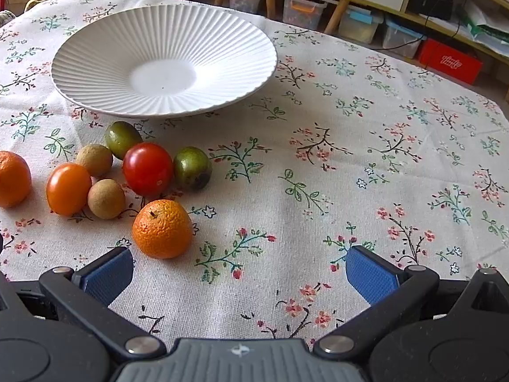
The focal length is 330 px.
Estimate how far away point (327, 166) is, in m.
0.265
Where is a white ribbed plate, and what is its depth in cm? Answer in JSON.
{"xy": [169, 60], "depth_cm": 32.8}
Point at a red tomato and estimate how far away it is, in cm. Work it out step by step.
Pixel: (147, 166)
Edge pixels: (147, 143), (147, 196)
Size in the image = 196 - 143 = 53 px
True size ≈ 3.6 cm
Distance from the camera = focal length * true size / size in the image = 330 * 3.6 / 53 = 22.4 cm
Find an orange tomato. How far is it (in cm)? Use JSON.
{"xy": [68, 184], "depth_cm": 19.6}
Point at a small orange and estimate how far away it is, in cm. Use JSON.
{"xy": [161, 231], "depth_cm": 18.0}
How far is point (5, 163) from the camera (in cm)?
18.8
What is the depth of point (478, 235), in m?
0.232
